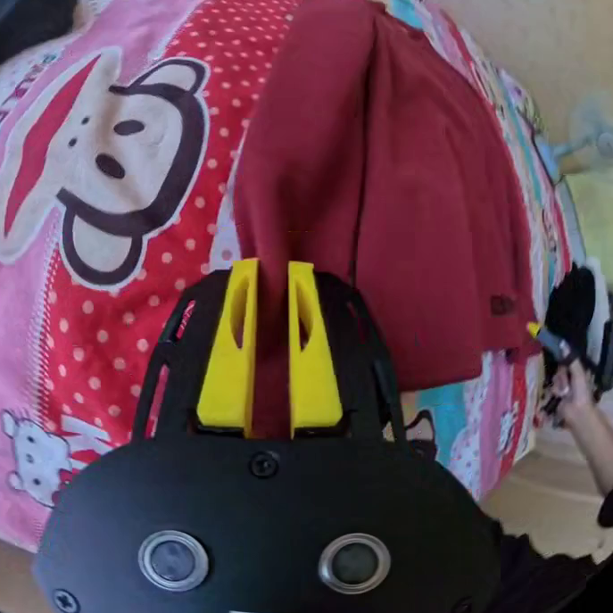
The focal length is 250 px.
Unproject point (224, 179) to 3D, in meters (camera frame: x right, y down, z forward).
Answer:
(-0.062, -0.097, 0.170)

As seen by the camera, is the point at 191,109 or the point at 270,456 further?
the point at 191,109

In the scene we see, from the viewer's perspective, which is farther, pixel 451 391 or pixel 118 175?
pixel 451 391

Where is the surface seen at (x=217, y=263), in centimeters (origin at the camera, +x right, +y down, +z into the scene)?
(-6.5, -3.0, 17.2)

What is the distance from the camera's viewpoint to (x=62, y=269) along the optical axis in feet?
0.401

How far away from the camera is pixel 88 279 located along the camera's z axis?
0.437 ft

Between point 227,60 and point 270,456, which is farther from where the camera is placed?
point 227,60

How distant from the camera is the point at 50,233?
0.116 metres

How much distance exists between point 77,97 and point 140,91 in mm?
61

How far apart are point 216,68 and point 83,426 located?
0.330m

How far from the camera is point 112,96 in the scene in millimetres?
122

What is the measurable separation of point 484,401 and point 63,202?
0.572 m

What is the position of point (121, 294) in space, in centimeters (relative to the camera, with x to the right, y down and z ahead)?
(-12.8, -0.5, 14.5)

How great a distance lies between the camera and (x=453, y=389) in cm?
29.4

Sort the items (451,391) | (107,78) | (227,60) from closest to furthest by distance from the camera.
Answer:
(107,78), (227,60), (451,391)

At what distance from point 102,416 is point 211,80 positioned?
0.969 ft

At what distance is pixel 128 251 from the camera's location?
14.5 centimetres

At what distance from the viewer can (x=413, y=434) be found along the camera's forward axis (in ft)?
0.860

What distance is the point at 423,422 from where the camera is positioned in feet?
0.882

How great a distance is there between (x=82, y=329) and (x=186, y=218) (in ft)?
0.369

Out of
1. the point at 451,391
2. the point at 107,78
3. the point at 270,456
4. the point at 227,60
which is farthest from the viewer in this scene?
the point at 451,391

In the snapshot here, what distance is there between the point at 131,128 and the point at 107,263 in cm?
11.6

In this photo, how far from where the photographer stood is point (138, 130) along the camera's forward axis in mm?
140
